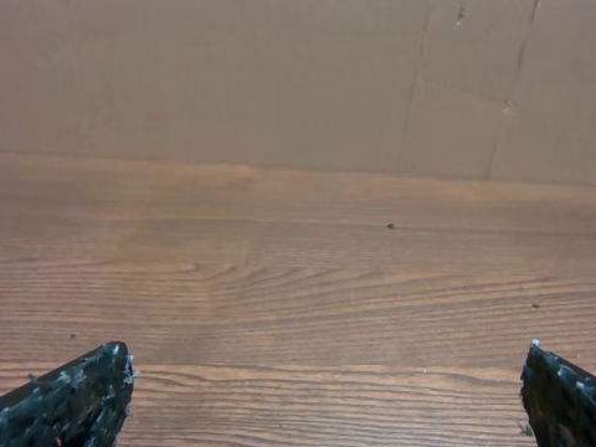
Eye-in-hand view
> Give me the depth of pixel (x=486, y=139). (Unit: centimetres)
The depth is 59.5 centimeters.
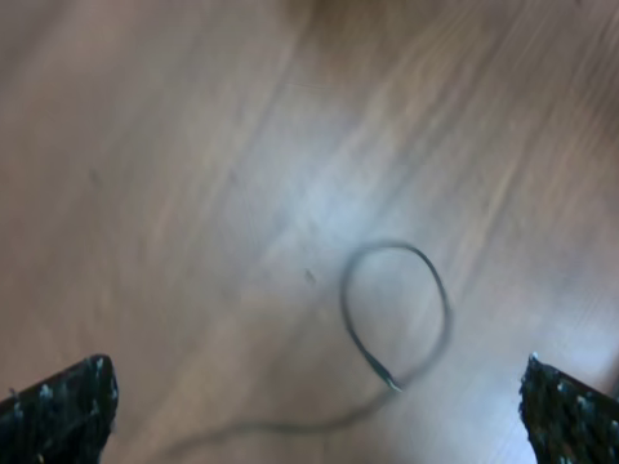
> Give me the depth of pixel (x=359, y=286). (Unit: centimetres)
The depth is 44.1 centimeters.
